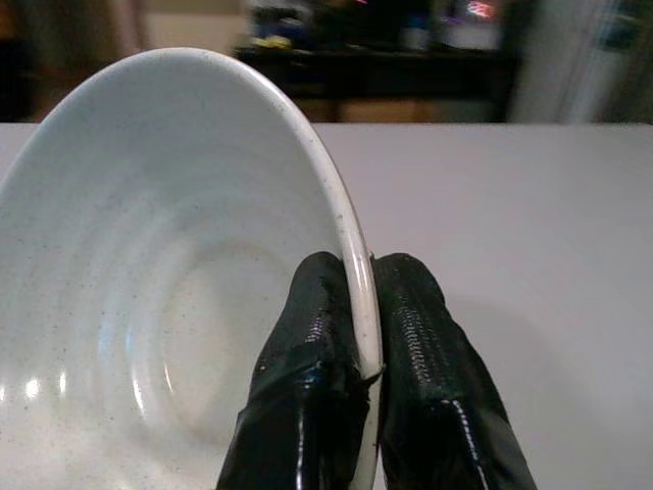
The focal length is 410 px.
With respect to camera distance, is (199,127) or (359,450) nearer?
(359,450)

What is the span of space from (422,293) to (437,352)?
0.046 feet

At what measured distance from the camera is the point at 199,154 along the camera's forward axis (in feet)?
0.442

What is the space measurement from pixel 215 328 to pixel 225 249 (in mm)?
27

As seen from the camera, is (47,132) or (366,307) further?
(47,132)

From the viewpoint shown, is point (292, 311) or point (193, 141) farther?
point (193, 141)

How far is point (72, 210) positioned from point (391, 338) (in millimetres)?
141

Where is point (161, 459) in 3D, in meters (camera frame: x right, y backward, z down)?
(-0.054, -0.138, 0.073)

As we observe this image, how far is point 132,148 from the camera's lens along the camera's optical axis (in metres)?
0.144

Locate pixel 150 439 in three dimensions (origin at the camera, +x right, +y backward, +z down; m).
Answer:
(-0.060, -0.143, 0.068)

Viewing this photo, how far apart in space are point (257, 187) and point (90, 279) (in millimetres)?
85

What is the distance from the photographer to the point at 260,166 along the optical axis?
0.119 meters

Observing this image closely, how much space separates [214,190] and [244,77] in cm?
5.3

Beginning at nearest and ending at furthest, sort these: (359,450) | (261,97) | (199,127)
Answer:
(359,450) → (261,97) → (199,127)

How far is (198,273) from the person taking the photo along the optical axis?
149 millimetres

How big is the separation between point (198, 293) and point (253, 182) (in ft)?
0.161

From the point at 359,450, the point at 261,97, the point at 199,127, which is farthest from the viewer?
the point at 199,127

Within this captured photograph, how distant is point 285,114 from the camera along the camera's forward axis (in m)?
0.086

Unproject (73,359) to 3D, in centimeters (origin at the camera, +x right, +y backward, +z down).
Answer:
(-9.5, -15.7, 4.5)

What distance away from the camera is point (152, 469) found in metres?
0.137

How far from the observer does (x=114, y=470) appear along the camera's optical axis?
14.0 centimetres

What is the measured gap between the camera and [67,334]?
0.519 feet

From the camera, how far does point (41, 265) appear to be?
0.517 feet
